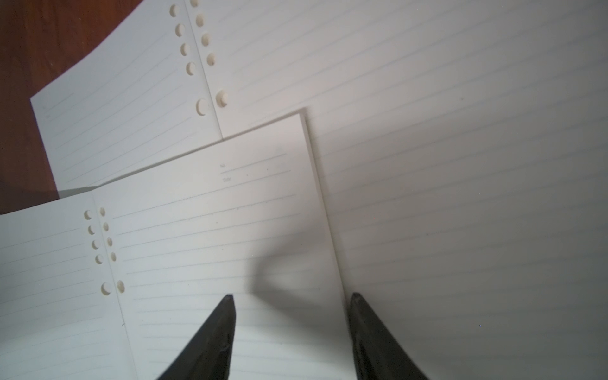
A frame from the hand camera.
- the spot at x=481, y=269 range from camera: 8.2 cm
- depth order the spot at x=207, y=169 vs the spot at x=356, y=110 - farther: The spot at x=207, y=169
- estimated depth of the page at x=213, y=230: 11.3 cm
